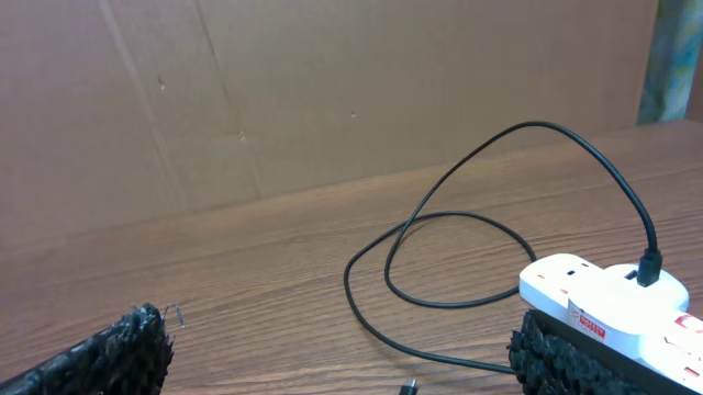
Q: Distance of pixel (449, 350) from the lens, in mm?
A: around 293 mm
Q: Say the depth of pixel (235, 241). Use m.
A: around 0.528 m
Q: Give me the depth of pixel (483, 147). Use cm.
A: around 57.4 cm
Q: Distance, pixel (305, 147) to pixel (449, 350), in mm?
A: around 424 mm
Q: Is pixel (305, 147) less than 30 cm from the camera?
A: no
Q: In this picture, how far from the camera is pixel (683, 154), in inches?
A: around 19.3 in
